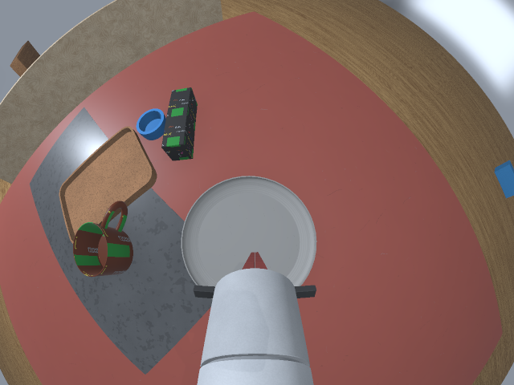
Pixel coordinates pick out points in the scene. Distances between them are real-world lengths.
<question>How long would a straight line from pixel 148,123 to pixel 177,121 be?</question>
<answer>roughly 0.095 m</answer>
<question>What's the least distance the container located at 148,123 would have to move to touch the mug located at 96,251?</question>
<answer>roughly 0.112 m</answer>
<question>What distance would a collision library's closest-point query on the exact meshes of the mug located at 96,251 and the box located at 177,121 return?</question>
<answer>roughly 0.091 m</answer>
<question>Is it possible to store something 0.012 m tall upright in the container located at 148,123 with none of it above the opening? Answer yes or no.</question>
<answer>yes</answer>
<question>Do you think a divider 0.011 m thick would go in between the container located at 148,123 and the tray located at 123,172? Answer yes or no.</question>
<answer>no</answer>
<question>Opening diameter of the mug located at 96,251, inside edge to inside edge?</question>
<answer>roughly 0.069 m</answer>
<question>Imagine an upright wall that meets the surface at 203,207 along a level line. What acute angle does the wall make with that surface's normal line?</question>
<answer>roughly 19 deg</answer>
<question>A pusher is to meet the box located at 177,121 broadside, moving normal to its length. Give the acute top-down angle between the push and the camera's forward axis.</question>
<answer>roughly 86 deg</answer>
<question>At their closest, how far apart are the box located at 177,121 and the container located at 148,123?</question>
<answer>roughly 0.015 m</answer>
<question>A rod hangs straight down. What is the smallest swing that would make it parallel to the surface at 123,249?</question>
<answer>roughly 1 deg</answer>
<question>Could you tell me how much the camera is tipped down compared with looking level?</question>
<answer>roughly 74 deg</answer>
